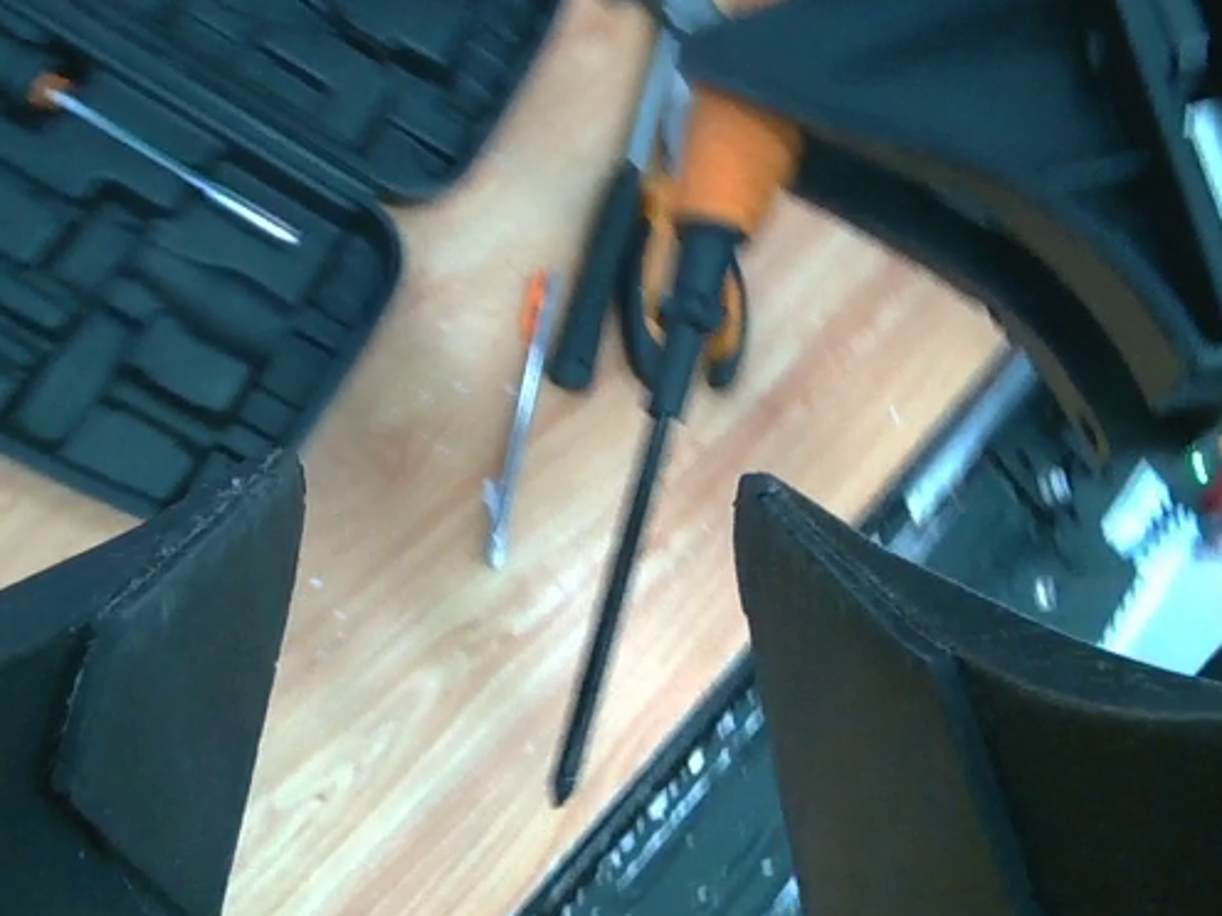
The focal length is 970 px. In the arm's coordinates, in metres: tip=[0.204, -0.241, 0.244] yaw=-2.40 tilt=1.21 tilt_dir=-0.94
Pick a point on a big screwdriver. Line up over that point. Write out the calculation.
Big screwdriver: pixel (741, 151)
Where the gripper would land: (350, 596)
Error right in the image ≈ 0.052 m
Error up in the image ≈ 0.076 m
Image right, in the arm's axes = (cos(yaw), sin(yaw)) = (cos(-2.40), sin(-2.40)) = (-0.737, -0.675)
Image up, in the arm's axes = (-sin(yaw), cos(yaw)) = (0.675, -0.737)
Move = error right · image right + error up · image up = 0.052 · (-0.737, -0.675) + 0.076 · (0.675, -0.737) = (0.013, -0.091) m
Goal = tip + move = (0.204, -0.241) + (0.013, -0.091) = (0.217, -0.332) m
Distance to move = √(0.013² + (-0.091)²) = 0.092 m
Already lined up (within 0.02 m)? 0.092 ≥ 0.02, so no
